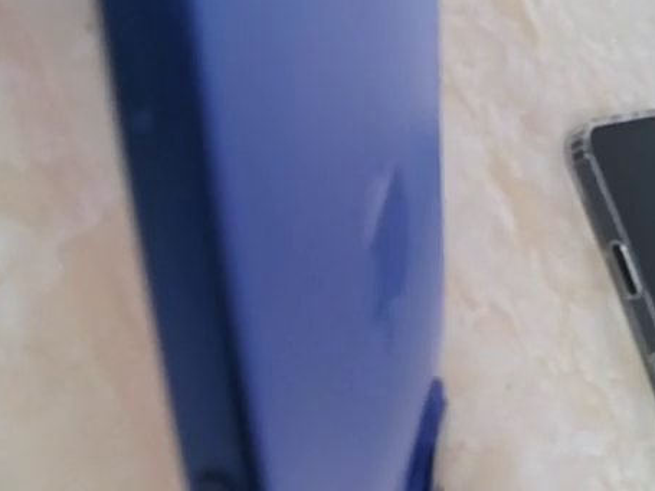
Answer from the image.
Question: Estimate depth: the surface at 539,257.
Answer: ~0.229 m

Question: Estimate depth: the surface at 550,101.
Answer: ~0.259 m

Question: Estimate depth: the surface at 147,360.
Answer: ~0.152 m

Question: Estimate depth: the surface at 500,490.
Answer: ~0.193 m

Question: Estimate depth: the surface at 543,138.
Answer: ~0.249 m

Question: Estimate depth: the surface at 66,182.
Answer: ~0.154 m

